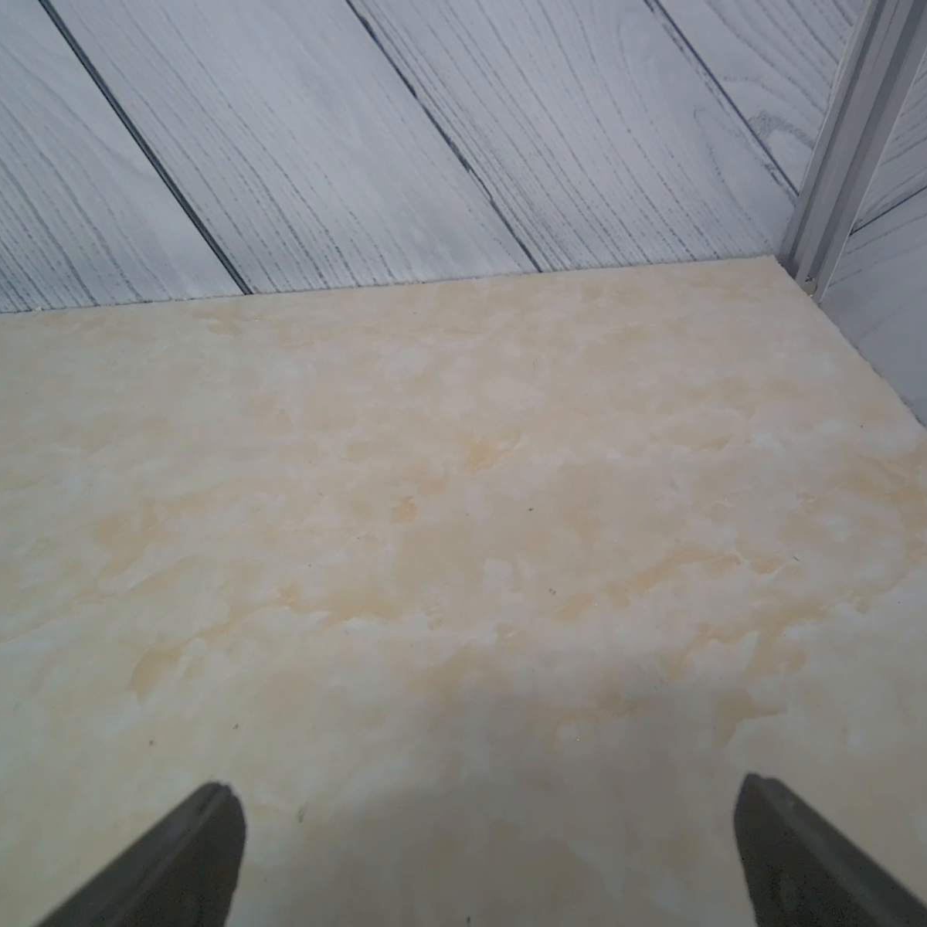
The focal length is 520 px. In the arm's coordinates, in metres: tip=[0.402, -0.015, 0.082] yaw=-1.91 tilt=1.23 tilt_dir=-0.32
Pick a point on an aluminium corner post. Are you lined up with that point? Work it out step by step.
Aluminium corner post: pixel (844, 136)
Going straight down, the gripper lands at: (505, 872)
Error right in the picture ≈ 0.226 m
Error up in the picture ≈ 0.365 m
Picture right, in the arm's axes = (cos(yaw), sin(yaw)) = (cos(-1.91), sin(-1.91)) = (-0.333, -0.943)
Picture up, in the arm's axes = (-sin(yaw), cos(yaw)) = (0.943, -0.333)
Move = error right × picture right + error up × picture up = 0.226 × (-0.333, -0.943) + 0.365 × (0.943, -0.333) = (0.269, -0.335) m
New position = tip + move = (0.402, -0.015) + (0.269, -0.335) = (0.671, -0.350) m
Length of the move = √(0.269² + (-0.335)²) = 0.430 m
Lined up (within 0.02 m)? 0.430 ≥ 0.02, so no
